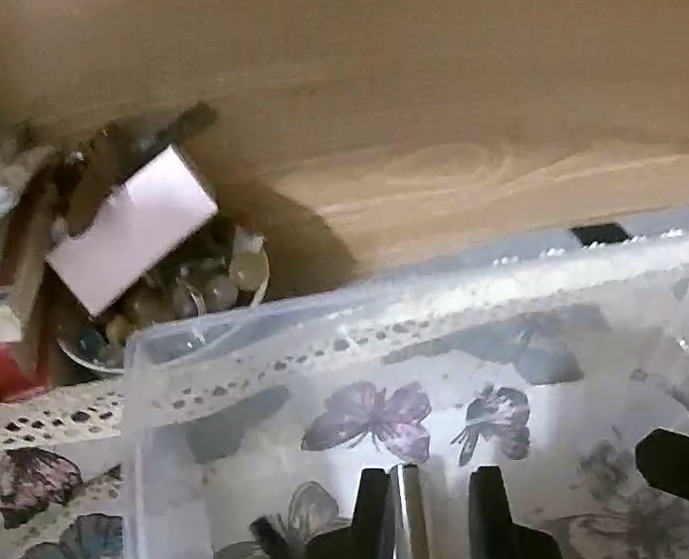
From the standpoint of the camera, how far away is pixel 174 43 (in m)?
0.25

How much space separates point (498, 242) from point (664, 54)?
177mm

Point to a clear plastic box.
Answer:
(344, 319)

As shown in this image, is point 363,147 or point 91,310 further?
point 363,147

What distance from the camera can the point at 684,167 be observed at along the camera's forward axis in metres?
0.38

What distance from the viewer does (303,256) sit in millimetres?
340

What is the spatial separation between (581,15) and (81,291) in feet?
0.99

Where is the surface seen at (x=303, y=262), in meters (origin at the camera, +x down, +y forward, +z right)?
(-0.010, 0.342, -0.025)

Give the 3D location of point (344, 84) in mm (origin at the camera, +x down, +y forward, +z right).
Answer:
(-103, 288, -3)

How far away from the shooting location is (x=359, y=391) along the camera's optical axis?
9.95 inches

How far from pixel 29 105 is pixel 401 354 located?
0.23 meters

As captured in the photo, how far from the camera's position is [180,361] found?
0.632ft

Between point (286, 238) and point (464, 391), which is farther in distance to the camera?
point (286, 238)

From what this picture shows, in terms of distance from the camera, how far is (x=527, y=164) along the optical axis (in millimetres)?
348

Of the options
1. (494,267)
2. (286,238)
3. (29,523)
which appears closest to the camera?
(29,523)

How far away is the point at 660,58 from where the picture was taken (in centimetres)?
32.1

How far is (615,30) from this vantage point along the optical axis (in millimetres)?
302

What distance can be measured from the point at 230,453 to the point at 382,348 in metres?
0.09
